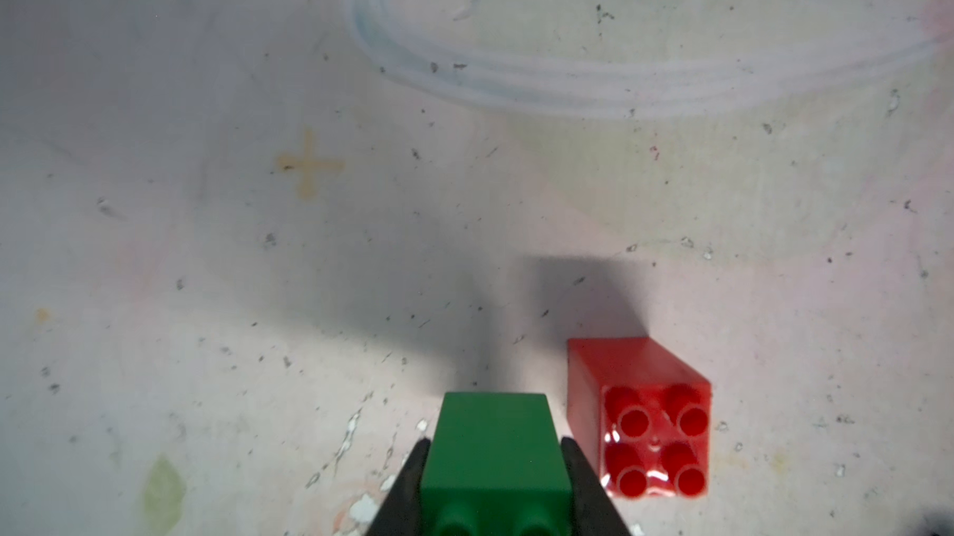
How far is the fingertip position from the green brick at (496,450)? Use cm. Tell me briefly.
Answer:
Close to 1.8 cm.
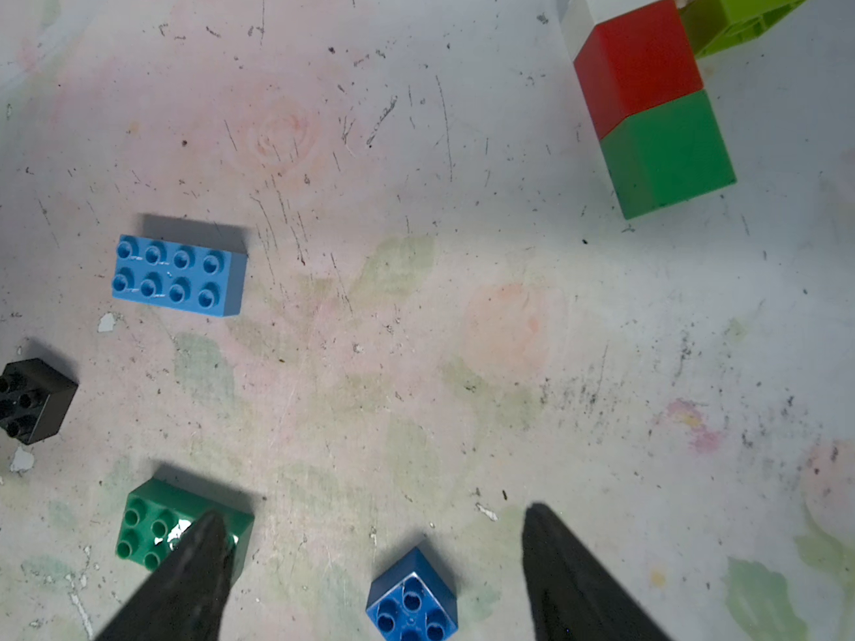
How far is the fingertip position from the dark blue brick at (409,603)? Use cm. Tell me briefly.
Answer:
Close to 14.8 cm.
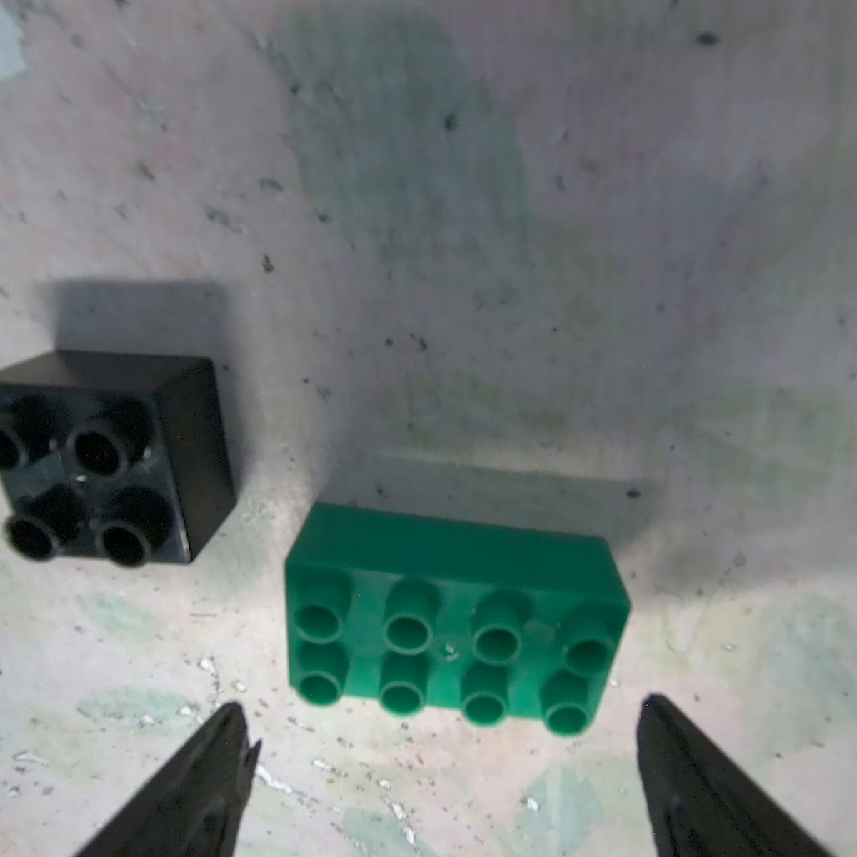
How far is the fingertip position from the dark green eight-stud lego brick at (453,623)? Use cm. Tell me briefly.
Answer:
Close to 1.9 cm.
